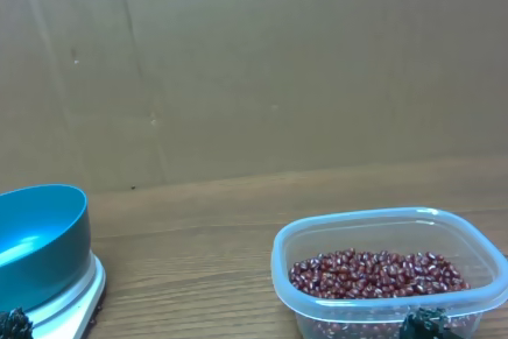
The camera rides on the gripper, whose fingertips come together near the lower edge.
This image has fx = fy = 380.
1. Compared with the jaws, is the white scale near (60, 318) on the left or the right?
[a] left
[b] right
a
2. How far forward, along the gripper's axis, is the bowl near (350, 327) from the tips of the jaws?
[a] 19.7 cm
[b] 12.2 cm
[c] 31.9 cm
b
3. How far forward of the tool tip is the white scale, along the tool axis?
[a] 37.8 cm
[b] 19.4 cm
[c] 10.0 cm
b
